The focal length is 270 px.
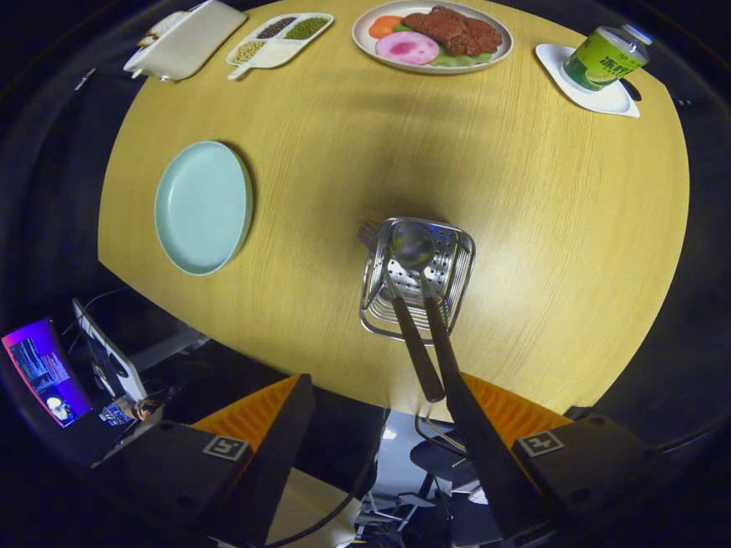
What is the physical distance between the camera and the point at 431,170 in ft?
0.89

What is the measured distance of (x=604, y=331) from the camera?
250 mm

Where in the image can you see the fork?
(417,347)

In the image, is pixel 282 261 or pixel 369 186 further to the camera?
pixel 282 261

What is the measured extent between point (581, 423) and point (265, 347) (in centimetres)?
40.5

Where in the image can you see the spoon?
(415, 247)

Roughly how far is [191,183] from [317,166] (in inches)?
8.40

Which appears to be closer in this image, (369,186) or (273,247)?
(369,186)

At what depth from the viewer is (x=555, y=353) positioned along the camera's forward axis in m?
0.27

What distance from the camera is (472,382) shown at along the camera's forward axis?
122 millimetres

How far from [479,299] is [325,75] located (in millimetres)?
382

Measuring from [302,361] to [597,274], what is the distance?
41.8 cm

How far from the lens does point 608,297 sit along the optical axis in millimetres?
241

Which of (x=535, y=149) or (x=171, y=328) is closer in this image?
(x=535, y=149)

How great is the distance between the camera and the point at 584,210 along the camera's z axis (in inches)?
9.16

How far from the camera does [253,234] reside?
0.34m

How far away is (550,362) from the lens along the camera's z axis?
27.8 cm

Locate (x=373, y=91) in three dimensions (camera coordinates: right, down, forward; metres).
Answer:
(0.006, -0.252, 0.262)

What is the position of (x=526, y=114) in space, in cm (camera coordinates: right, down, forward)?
(18.3, -21.4, 22.5)
